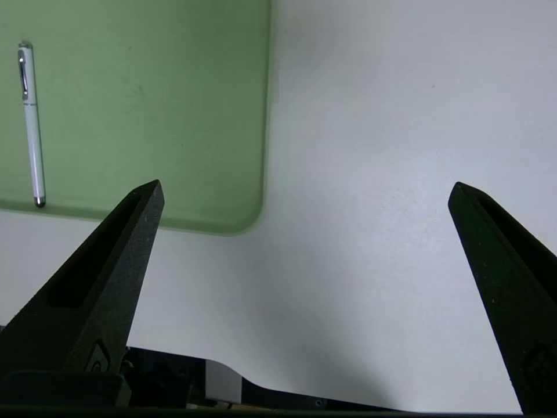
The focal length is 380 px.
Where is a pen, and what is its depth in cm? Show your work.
Position in the image: (31, 128)
Edge pixels: (24, 41), (39, 207)
Size in pixels = √((39 − 24)² + (207 − 41)²) = 167 px
True size ≈ 14.0 cm
Distance from the camera = focal length × true size ÷ size in pixels = 380 × 14.0 ÷ 167 = 31.9 cm
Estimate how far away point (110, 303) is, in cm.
8.8
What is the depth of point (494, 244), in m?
0.10
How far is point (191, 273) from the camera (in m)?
0.35
